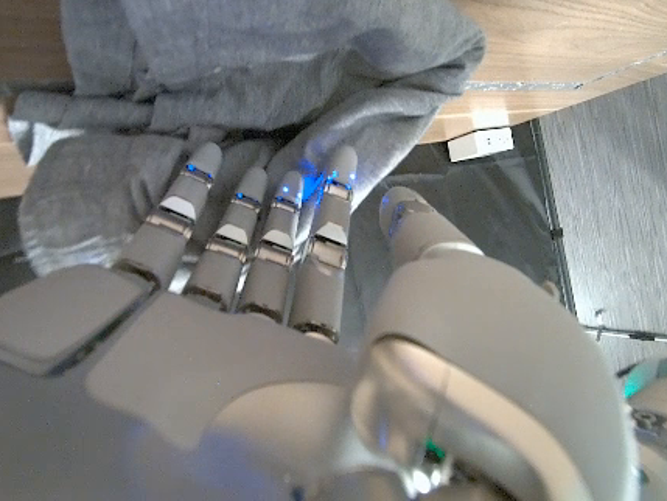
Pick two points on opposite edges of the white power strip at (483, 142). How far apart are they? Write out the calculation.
Real size ≈ 15.1 cm
Edges: (450, 150), (512, 136)
Size in pixels = sqrt((512 - 450)^2 + (150 - 136)^2) = 64 px
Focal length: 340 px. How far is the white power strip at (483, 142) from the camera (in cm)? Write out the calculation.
Depth = focal length * real size / size in pixels = 340 * 15.1 / 64 = 80.2 cm
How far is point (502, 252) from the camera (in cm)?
83.6
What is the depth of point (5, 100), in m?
0.180
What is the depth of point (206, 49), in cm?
12.6
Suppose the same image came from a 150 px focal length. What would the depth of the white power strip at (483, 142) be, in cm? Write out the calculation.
Depth = focal length * real size / size in pixels = 150 * 15.1 / 64 = 35.4 cm
